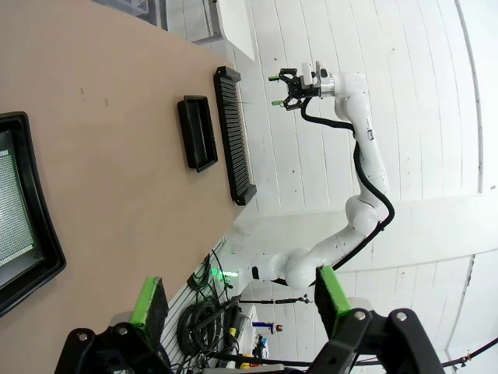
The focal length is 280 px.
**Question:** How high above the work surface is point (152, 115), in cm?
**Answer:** It's 0.0 centimeters up.

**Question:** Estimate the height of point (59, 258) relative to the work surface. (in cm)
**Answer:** Its height is 3.1 centimeters.

